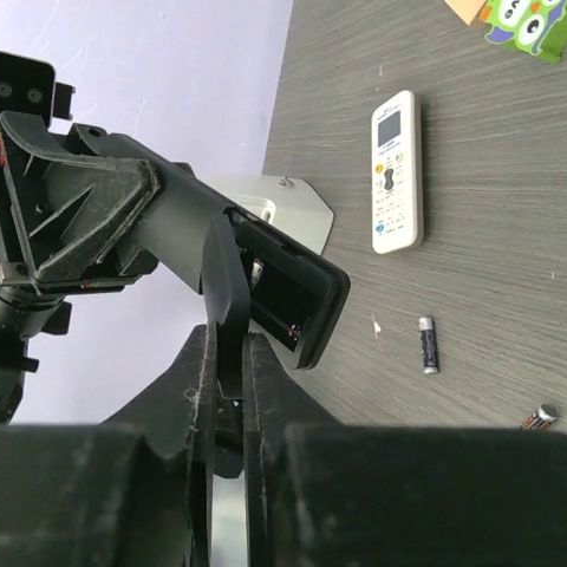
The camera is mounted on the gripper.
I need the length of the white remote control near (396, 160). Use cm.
13.1 cm

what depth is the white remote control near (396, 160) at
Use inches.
16.3 in

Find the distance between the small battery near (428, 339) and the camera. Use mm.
381 mm

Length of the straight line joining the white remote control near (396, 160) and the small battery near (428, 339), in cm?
14.6 cm

